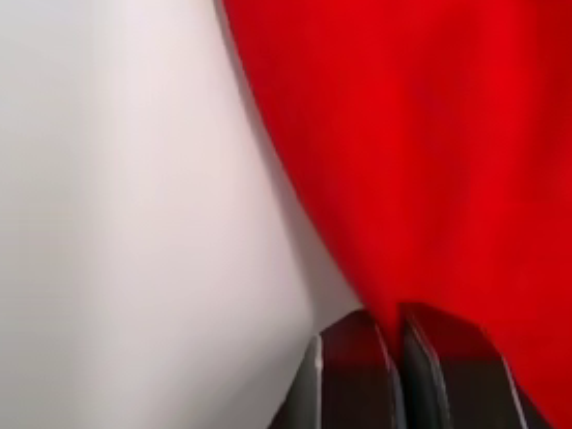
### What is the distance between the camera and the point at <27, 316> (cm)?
9.6 cm

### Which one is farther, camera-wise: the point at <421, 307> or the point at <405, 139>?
the point at <405, 139>

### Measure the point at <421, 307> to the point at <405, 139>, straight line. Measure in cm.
3.1 cm

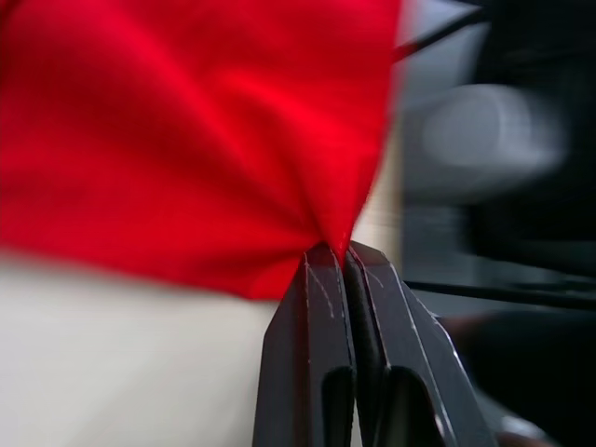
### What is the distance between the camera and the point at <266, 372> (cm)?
6.1 cm

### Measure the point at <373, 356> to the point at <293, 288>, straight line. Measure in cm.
2.1 cm

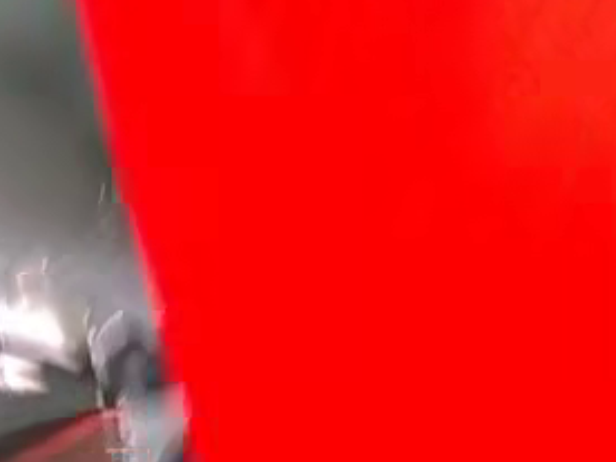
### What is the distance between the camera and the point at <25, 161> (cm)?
46.5 cm

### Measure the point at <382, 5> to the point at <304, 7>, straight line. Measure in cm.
1.9 cm

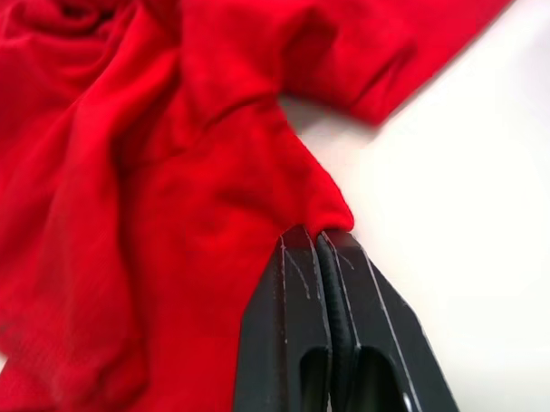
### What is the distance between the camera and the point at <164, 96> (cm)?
12.6 cm

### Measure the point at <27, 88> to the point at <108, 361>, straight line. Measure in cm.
11.7 cm

